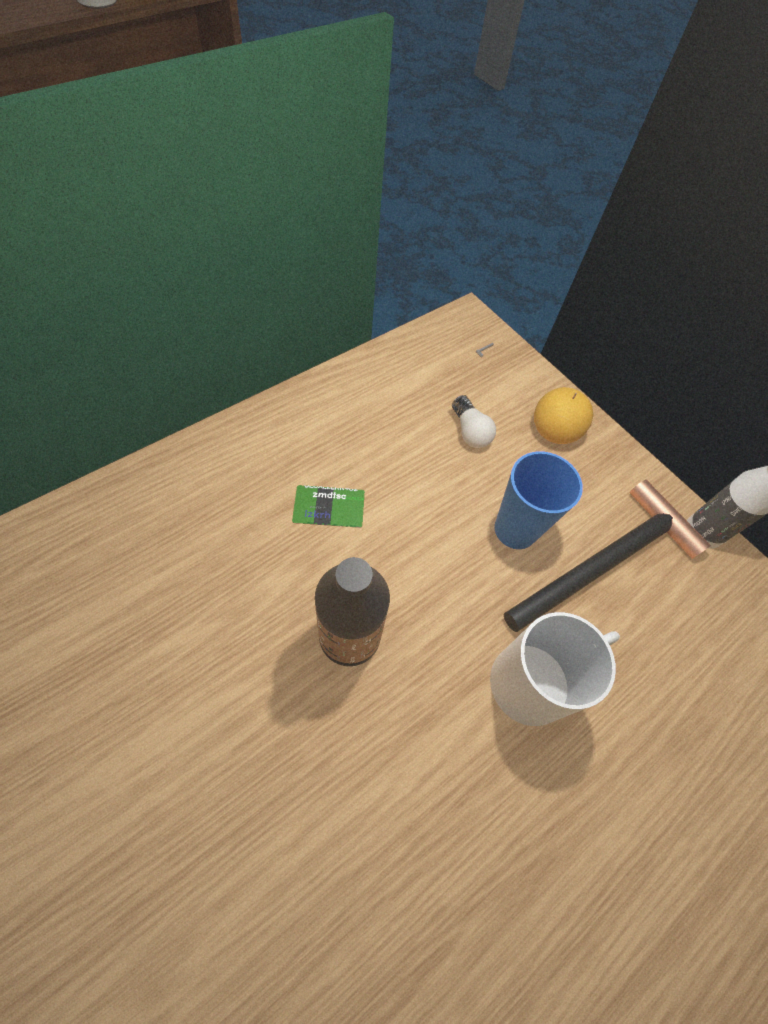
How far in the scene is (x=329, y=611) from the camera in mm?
464

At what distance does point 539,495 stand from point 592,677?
218 mm

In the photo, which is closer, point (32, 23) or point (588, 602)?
point (588, 602)

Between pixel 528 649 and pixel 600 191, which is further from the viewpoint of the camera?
pixel 600 191

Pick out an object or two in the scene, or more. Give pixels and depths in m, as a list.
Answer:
- mug (555,667): 0.588 m
- bulb (474,423): 0.694 m

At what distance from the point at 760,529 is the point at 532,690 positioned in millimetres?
817

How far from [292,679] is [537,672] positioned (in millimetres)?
264

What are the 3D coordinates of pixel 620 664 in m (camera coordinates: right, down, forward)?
(0.264, 0.170, 0.599)

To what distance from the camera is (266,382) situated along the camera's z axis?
1149 millimetres

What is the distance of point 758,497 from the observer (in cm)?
58.5

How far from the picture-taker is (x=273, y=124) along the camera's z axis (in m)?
0.755

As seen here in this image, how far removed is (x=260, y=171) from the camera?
79.4cm

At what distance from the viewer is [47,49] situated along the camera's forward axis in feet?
3.677

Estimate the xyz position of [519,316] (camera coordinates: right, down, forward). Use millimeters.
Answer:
(442, -638, 1754)

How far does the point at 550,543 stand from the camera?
0.666 m

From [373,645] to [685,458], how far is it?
0.864m

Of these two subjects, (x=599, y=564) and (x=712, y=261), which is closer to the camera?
(x=599, y=564)

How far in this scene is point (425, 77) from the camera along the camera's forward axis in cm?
248.6
